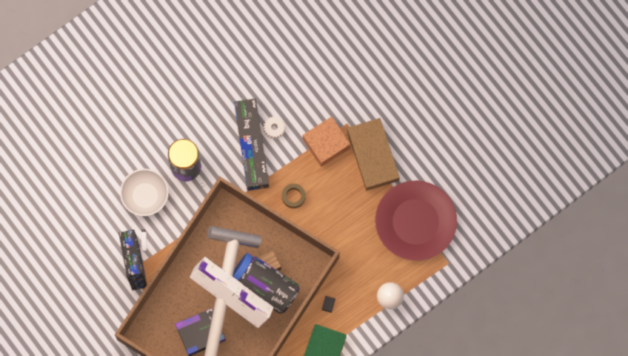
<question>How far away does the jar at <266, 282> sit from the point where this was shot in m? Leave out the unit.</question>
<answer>4.93</answer>
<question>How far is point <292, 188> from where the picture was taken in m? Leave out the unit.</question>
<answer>5.08</answer>
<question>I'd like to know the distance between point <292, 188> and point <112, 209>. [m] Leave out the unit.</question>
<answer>0.39</answer>
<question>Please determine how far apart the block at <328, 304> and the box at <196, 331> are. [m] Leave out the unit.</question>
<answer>0.28</answer>
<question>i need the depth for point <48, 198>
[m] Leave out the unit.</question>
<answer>5.08</answer>
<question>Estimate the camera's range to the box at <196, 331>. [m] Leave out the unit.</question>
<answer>4.98</answer>
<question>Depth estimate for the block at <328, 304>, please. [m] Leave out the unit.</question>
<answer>5.01</answer>
